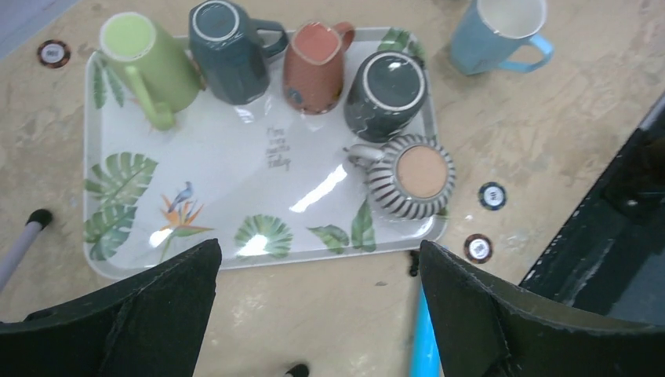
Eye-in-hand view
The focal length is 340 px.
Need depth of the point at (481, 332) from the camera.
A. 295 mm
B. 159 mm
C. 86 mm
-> C.
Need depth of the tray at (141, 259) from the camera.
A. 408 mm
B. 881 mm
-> A.
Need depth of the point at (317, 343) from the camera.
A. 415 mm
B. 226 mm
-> A.
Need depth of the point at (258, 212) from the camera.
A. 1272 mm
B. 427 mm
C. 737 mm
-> B.
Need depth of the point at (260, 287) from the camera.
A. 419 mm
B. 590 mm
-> A.
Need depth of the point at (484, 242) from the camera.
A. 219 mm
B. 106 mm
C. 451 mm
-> C.
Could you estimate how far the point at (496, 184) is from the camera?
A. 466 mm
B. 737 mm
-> A.
